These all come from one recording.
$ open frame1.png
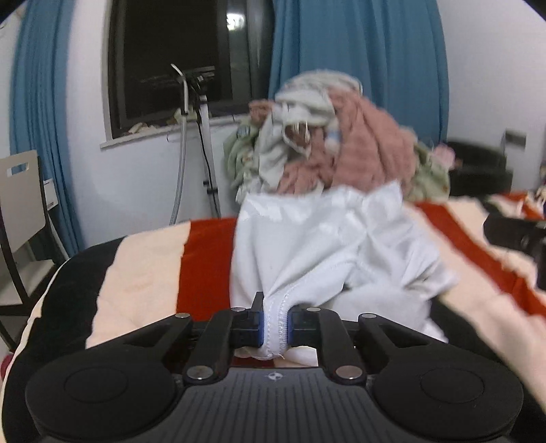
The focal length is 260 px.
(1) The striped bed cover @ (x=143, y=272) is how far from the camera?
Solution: Around 263 mm.
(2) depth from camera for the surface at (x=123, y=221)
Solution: Around 1340 mm.
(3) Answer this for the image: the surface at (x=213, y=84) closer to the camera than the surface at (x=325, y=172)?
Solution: No.
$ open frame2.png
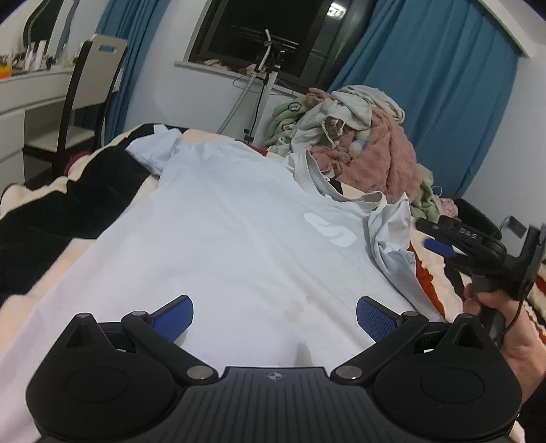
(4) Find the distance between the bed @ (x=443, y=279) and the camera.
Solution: Around 507 mm.
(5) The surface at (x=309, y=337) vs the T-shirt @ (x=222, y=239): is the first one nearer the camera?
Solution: Yes.
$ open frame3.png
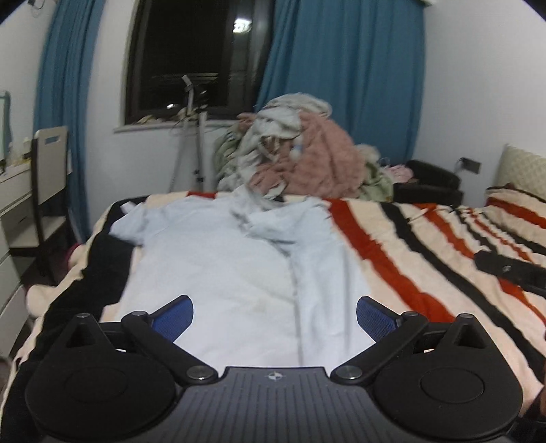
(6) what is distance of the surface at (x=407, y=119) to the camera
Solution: Around 1878 mm.
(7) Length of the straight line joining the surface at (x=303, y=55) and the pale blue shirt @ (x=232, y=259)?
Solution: Around 1694 mm.
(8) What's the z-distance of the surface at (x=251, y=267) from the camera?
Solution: Around 442 mm.
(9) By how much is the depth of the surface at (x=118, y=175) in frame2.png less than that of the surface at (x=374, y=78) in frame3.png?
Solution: 1349 mm.
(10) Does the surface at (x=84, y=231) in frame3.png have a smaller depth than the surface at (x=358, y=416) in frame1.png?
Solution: No.
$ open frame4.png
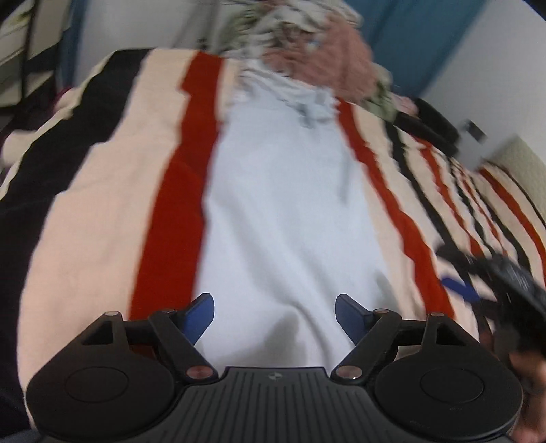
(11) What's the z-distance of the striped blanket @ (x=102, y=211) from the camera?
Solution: Around 212 mm.
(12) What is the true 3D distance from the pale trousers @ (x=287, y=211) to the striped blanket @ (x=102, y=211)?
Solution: Around 208 mm.
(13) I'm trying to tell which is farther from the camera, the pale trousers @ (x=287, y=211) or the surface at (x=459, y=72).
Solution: The surface at (x=459, y=72).
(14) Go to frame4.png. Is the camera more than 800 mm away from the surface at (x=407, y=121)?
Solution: Yes.
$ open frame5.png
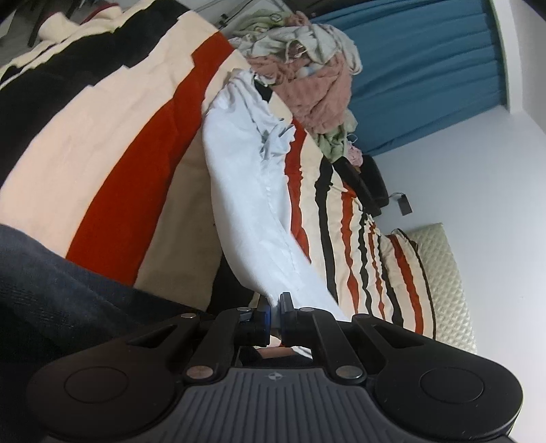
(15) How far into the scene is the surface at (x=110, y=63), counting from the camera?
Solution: Around 248 mm.
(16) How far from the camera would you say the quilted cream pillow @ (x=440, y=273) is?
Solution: Around 1446 mm.
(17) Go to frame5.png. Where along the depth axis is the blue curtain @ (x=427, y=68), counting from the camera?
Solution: Around 1452 mm.
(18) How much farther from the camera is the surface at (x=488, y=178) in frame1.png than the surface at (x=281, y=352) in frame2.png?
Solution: 715 mm.
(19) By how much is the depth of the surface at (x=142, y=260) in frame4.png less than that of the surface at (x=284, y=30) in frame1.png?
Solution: 850 mm.
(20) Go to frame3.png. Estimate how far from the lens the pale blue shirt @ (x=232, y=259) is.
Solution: Around 459 mm.
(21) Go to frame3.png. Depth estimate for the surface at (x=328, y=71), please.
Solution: Around 1565 mm.
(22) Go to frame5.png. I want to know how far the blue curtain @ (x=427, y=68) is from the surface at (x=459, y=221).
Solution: Around 1276 mm.
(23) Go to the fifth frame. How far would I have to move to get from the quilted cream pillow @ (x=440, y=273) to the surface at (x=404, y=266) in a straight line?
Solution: Around 312 mm.
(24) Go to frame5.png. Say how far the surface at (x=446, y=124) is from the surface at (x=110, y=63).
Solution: Around 2660 mm.
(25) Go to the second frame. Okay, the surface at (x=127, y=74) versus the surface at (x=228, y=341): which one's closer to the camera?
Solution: The surface at (x=228, y=341).
